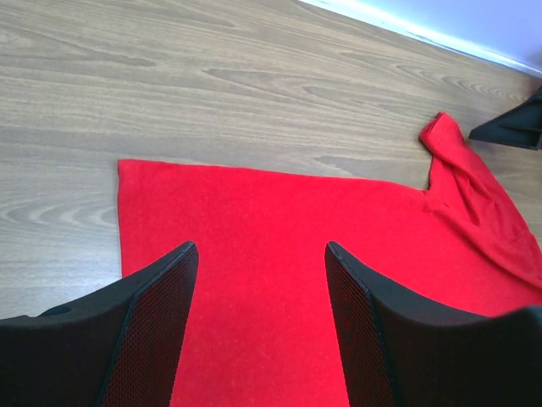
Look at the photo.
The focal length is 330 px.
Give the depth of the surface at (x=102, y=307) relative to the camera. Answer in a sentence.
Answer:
Seen from the camera, the surface at (x=102, y=307) lies at a depth of 3.1in.
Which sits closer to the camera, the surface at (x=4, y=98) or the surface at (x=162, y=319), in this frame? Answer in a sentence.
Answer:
Comparing how far the surface at (x=4, y=98) and the surface at (x=162, y=319) are from the camera, the nearer is the surface at (x=162, y=319).
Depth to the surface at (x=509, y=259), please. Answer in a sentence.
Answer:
In this image, the depth of the surface at (x=509, y=259) is roughly 17.8in.
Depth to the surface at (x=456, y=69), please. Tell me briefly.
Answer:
The surface at (x=456, y=69) appears at a camera distance of 21.4in.
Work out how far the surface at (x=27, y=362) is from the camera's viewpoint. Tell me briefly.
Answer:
The camera depth at the surface at (x=27, y=362) is 2.1in.
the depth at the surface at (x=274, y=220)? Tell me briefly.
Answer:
The camera depth at the surface at (x=274, y=220) is 13.5in.
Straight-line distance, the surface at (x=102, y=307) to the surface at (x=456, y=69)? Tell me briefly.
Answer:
The surface at (x=102, y=307) and the surface at (x=456, y=69) are 24.8in apart.
